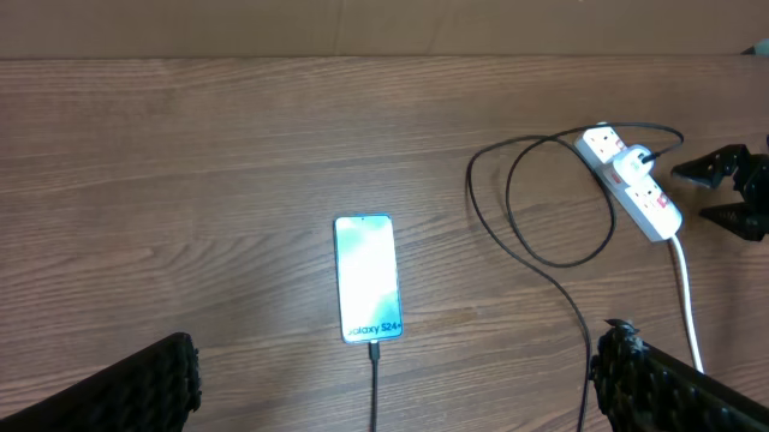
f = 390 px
Check whether the phone at [364, 238] lies right of the TCP. (Y/N)
Answer: N
From where this photo was taken, how far away is the phone at [364, 238]? I need it in centimetres. Answer in a sentence.
Answer: I'd say 50.7 cm.
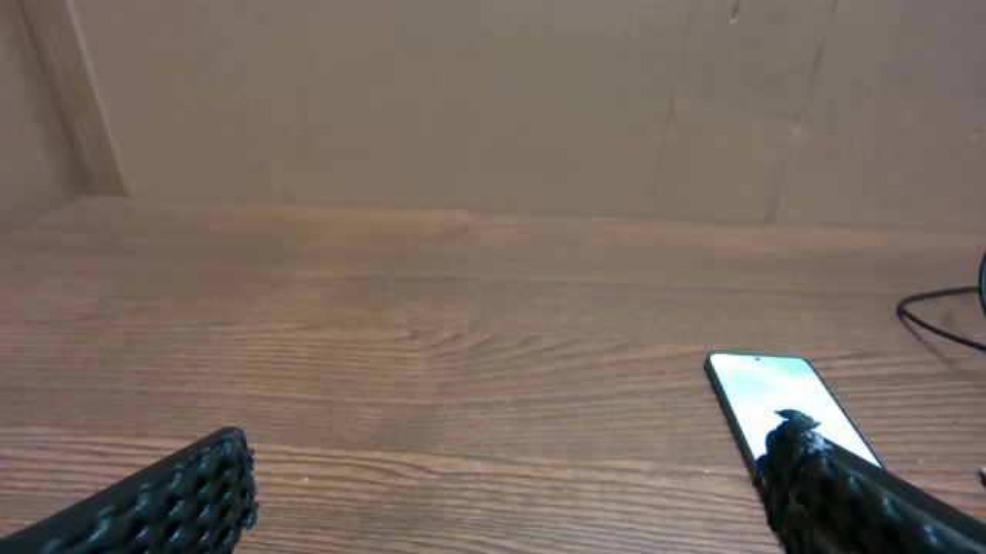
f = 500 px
Check whether the phone at [761, 383] lies right of the TCP. (Y/N)
Answer: Y
From where this photo was taken, how far away is the phone at [761, 383]? I need it in centimetres. Answer in a sentence.
Answer: I'd say 34.6 cm.
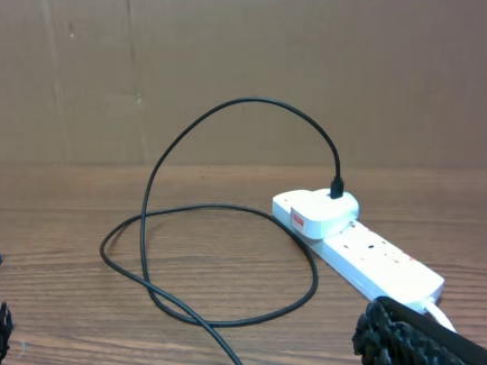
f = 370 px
Check whether the power strip at [386, 273] lies right of the TCP. (Y/N)
Answer: Y
From where this photo was taken, how far away is the power strip at [386, 273]? I need it in centimetres. Answer in a sentence.
Answer: I'd say 33.1 cm.
